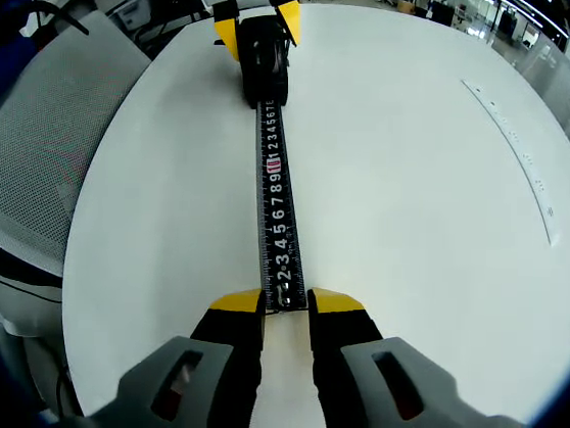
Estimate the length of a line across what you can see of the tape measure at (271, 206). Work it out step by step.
Real size ~ 2.2 cm
Edge pixels: (259, 208), (292, 204)
Apparent size = sqrt((292 - 259)**2 + (208 - 204)**2) = 33 px
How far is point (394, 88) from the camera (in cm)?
21.9
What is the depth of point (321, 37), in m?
0.303
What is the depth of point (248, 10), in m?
0.456
